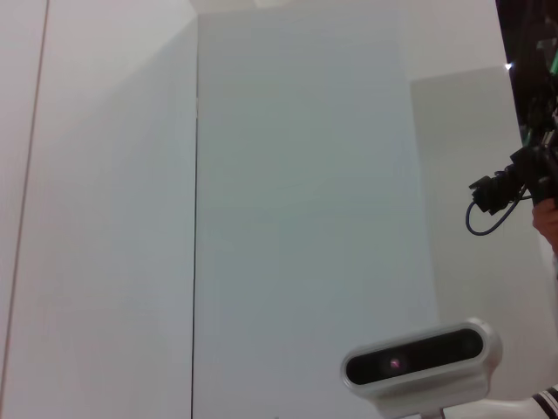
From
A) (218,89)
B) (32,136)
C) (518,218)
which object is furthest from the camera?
(518,218)

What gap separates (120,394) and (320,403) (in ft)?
0.96

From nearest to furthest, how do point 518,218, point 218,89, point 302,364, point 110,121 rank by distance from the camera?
point 110,121 → point 302,364 → point 218,89 → point 518,218

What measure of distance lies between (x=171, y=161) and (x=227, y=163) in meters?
0.12

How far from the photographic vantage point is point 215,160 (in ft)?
3.03

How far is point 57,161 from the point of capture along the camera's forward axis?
0.57 m

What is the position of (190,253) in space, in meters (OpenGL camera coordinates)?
(-0.133, -0.067, -0.853)

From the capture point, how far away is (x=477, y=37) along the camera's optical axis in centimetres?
206.9

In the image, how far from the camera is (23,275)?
503 millimetres

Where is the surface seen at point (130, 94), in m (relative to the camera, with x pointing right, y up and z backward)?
(-0.195, 0.161, -0.731)

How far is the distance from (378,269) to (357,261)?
0.04 meters

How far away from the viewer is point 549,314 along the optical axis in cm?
173.8

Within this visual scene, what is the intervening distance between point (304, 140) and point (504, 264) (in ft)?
3.91

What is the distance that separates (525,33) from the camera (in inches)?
187.62

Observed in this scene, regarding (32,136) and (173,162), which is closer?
(32,136)

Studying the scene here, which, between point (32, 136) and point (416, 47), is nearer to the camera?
point (32, 136)

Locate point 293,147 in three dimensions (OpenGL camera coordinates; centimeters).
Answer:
(3.5, 11.0, -90.7)

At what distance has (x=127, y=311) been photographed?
2.185ft

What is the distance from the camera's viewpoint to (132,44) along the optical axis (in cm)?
75.5

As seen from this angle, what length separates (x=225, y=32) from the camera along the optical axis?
1.01 metres

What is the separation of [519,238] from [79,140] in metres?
1.62

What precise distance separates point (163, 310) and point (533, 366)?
1396 millimetres

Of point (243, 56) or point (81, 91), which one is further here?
point (243, 56)
